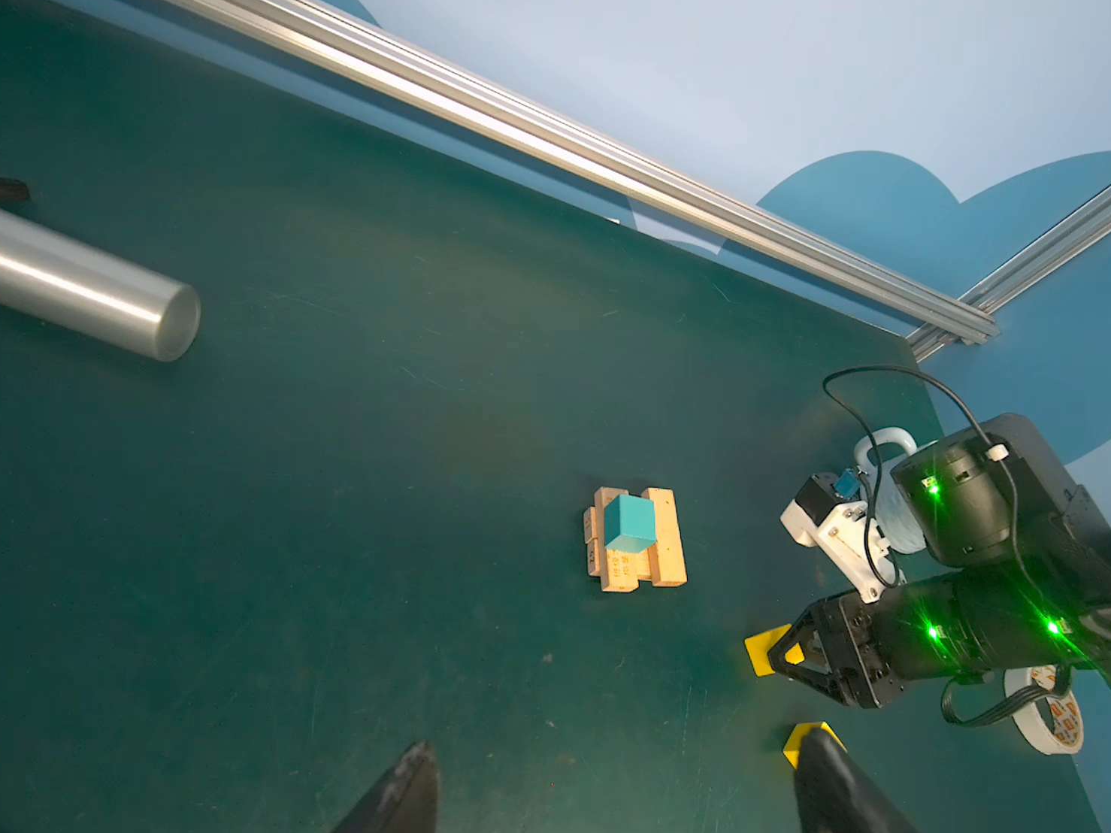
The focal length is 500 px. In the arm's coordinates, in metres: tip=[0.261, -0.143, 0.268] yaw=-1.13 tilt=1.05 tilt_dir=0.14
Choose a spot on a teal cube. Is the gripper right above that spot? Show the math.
Teal cube: at (629, 519)
Spot straight below the gripper: (408, 771)
Error right in the image ≈ 0.115 m
Error up in the image ≈ 0.146 m
Image right, in the arm's axes = (cos(yaw), sin(yaw)) = (cos(-1.13), sin(-1.13)) = (0.427, -0.904)
Image up, in the arm's axes = (-sin(yaw), cos(yaw)) = (0.904, 0.427)
Move = error right × image right + error up × image up = 0.115 × (0.427, -0.904) + 0.146 × (0.904, 0.427) = (0.181, -0.042) m
New position = tip + move = (0.261, -0.143) + (0.181, -0.042) = (0.442, -0.185) m
Distance to move = √(0.181² + (-0.042)²) = 0.186 m
Lined up (within 0.02 m)? 0.186 ≥ 0.02, so no
